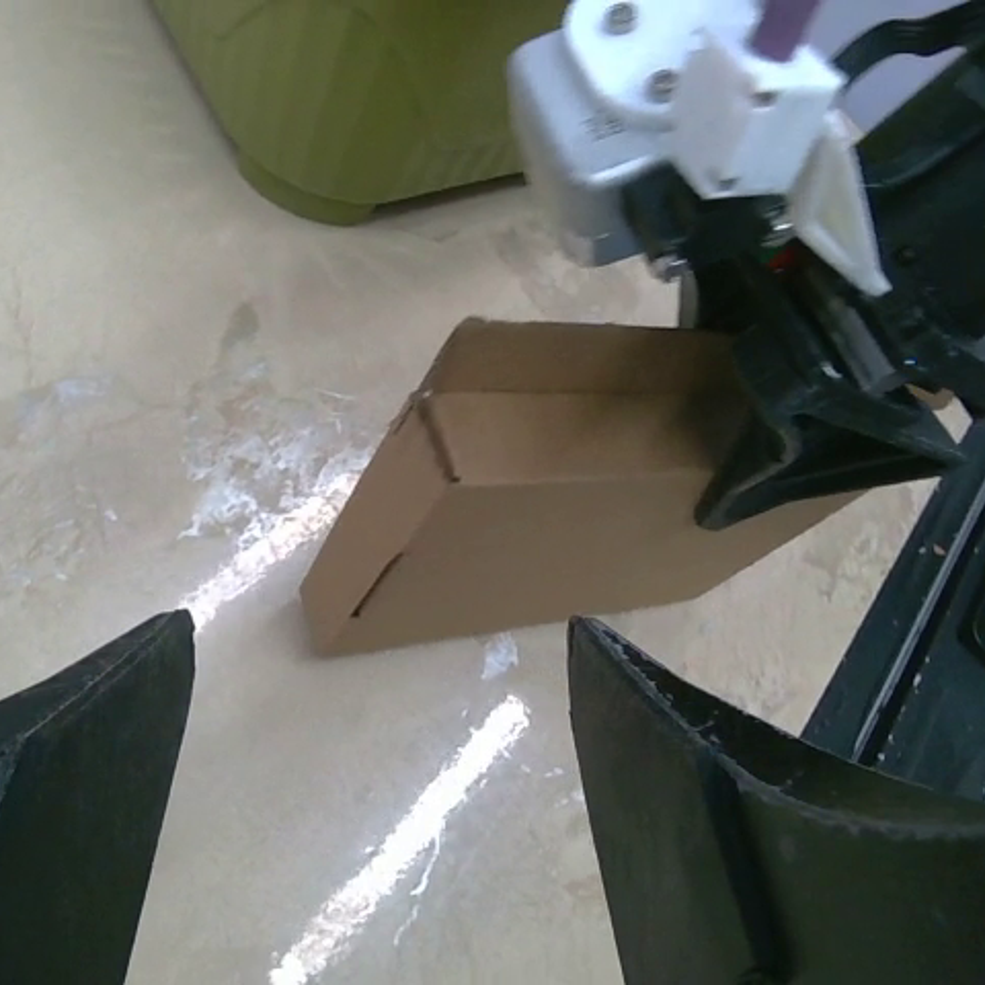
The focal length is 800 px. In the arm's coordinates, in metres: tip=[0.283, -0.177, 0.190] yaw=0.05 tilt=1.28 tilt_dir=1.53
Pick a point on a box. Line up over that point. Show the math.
Box: at (528, 491)
Spot straight below the gripper: (247, 747)
Offset right in the image ≈ 0.053 m
Offset up in the image ≈ 0.053 m
Image right, in the arm's axes = (cos(yaw), sin(yaw)) = (cos(0.05), sin(0.05)) = (0.999, 0.050)
Image up, in the arm's axes = (-sin(yaw), cos(yaw)) = (-0.050, 0.999)
Move = offset right × image right + offset up × image up = 0.053 × (0.999, 0.050) + 0.053 × (-0.050, 0.999) = (0.050, 0.056) m
Target = tip + move = (0.283, -0.177) + (0.050, 0.056) = (0.333, -0.121) m
Distance to move = √(0.050² + 0.056²) = 0.075 m
Lined up already (within 0.02 m)? 0.075 ≥ 0.02, so no
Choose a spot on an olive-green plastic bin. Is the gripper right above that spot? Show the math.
Olive-green plastic bin: at (356, 107)
Spot straight below the gripper: (247, 747)
Offset right in the image ≈ 0.010 m
Offset up in the image ≈ 0.242 m
Image right, in the arm's axes = (cos(yaw), sin(yaw)) = (cos(0.05), sin(0.05)) = (0.999, 0.050)
Image up, in the arm's axes = (-sin(yaw), cos(yaw)) = (-0.050, 0.999)
Move = offset right × image right + offset up × image up = 0.010 × (0.999, 0.050) + 0.242 × (-0.050, 0.999) = (-0.002, 0.242) m
Target = tip + move = (0.283, -0.177) + (-0.002, 0.242) = (0.281, 0.065) m
Distance to move = √((-0.002)² + 0.242²) = 0.242 m
Lined up (within 0.02 m)? 0.242 ≥ 0.02, so no
